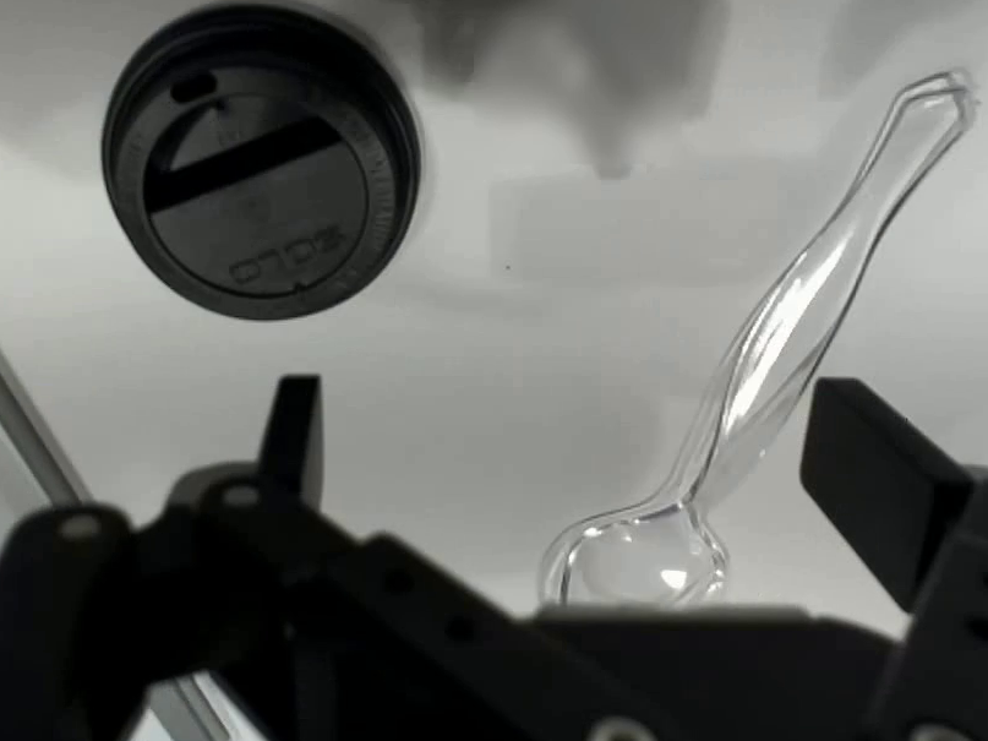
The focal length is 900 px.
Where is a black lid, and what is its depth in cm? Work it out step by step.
Location: (257, 131)
Edge pixels: (104, 140), (417, 184)
Apparent size = sqrt((417 - 104)**2 + (184 - 140)**2) = 316 px
Real size ~ 7.4 cm
Depth = focal length * real size / apparent size = 900 * 7.4 / 316 = 21.1 cm
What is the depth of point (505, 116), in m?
0.22
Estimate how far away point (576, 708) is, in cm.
7.3
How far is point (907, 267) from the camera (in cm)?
25.2
